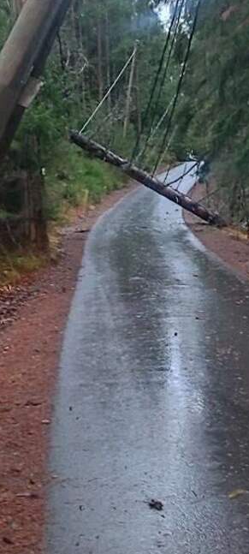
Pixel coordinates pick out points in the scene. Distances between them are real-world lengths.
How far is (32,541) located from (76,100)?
18145 mm

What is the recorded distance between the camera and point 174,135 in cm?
2237

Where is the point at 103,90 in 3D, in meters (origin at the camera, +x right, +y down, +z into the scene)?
(-1.32, -11.51, 38.80)

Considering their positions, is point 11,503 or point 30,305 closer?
point 11,503

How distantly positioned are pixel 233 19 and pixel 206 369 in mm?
7783

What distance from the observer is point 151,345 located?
830 centimetres

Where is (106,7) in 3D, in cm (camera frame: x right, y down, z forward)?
(-112, -1657, 3826)

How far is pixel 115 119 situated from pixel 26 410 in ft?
106

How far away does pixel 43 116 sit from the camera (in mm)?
12307

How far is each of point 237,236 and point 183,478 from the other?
52.7 ft

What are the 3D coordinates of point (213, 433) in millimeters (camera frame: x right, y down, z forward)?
(755, 1308, 5537)

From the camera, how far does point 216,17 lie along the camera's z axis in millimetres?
12537

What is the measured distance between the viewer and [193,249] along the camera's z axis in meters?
17.1

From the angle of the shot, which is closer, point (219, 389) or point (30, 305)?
point (219, 389)

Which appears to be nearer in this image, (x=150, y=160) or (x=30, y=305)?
(x=30, y=305)

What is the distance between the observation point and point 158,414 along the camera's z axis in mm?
5996

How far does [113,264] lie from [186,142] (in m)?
9.89

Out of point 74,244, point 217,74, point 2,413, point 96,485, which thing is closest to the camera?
point 96,485

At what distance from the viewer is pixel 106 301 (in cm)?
1088

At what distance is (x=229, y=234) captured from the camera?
68.7 feet

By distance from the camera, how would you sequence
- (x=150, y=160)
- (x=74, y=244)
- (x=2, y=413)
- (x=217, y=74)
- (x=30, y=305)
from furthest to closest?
(x=150, y=160) > (x=74, y=244) > (x=217, y=74) > (x=30, y=305) > (x=2, y=413)

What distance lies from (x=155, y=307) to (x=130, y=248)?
638 centimetres

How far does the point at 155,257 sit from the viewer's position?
15558 mm
